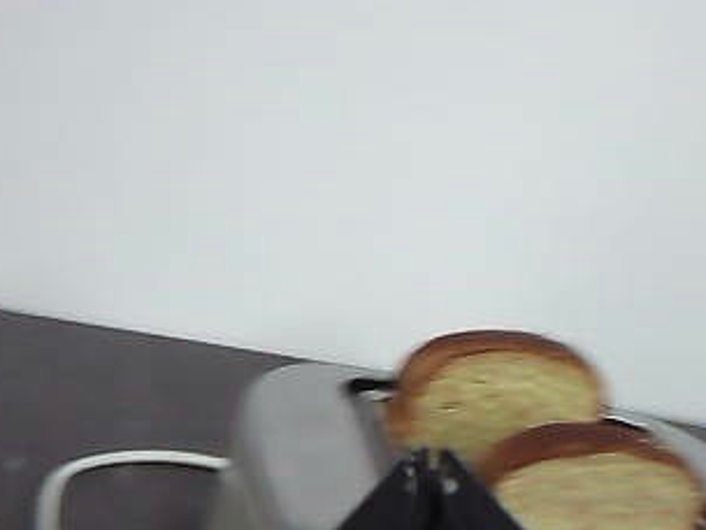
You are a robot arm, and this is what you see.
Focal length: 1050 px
Question: How far off is the spot at pixel <435, 491> from whoever took this picture in m? Number only.
Answer: 0.117

Question: How far away does the spot at pixel <175, 240> sit from the point where this was shot in m? Number only.
Answer: 0.836

Question: If you measured straight from the spot at pixel <361, 245> to the spot at pixel <663, 396> with a ruler, what would you get in m? Number only.
Answer: 0.356

